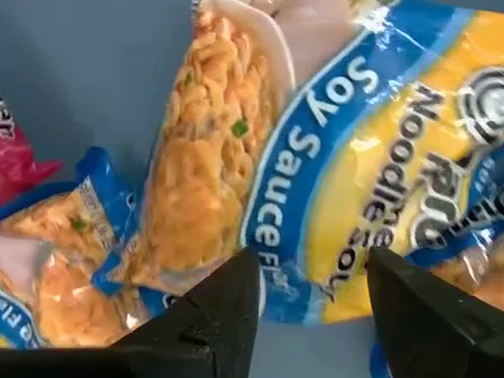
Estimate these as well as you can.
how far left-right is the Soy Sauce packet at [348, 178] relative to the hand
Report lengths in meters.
right: 0.006 meters
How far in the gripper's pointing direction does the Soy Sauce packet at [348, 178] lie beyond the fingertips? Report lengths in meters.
0.005 meters
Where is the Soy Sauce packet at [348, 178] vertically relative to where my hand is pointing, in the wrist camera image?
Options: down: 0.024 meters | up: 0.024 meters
up: 0.024 meters
